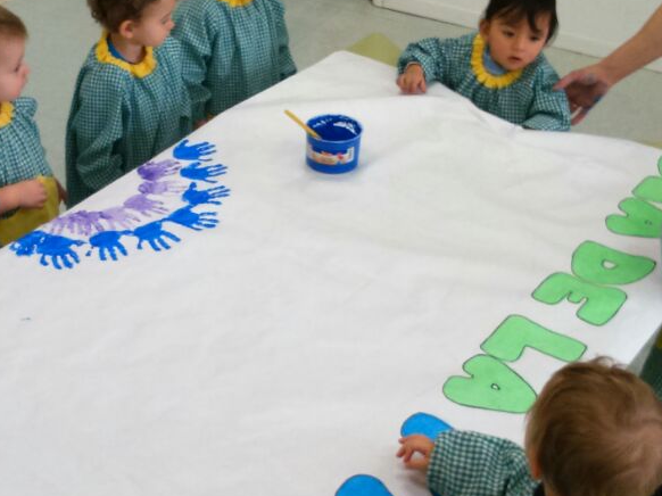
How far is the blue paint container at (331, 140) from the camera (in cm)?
204.1
